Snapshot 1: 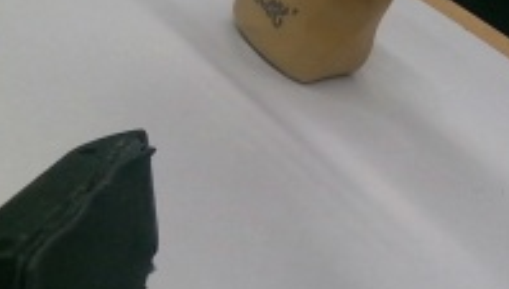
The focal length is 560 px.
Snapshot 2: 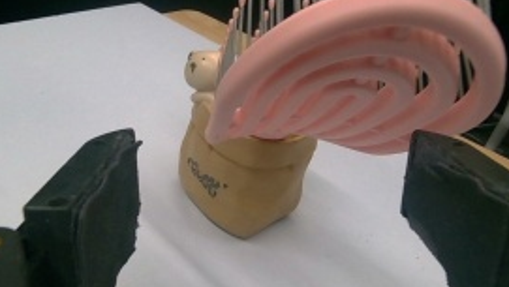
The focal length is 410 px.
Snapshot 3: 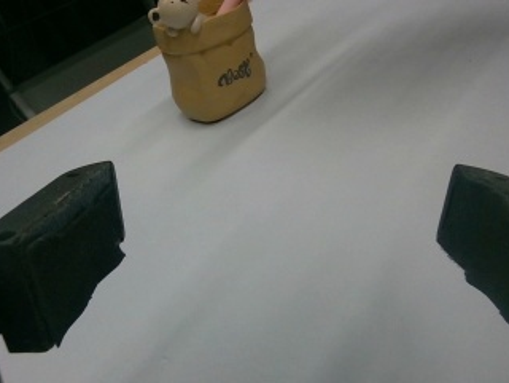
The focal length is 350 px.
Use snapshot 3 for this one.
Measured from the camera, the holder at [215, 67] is 0.264 m away.
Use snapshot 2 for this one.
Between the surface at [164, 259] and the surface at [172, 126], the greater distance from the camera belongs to the surface at [172, 126].
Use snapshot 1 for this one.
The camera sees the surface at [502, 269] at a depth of 0.235 m.
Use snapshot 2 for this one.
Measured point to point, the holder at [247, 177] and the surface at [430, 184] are 0.146 m apart.
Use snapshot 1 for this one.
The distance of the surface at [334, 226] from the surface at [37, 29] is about 0.170 m.
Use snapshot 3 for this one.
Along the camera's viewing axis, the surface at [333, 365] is 0.137 m out.
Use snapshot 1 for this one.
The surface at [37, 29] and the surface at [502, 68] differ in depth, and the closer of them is the surface at [37, 29].
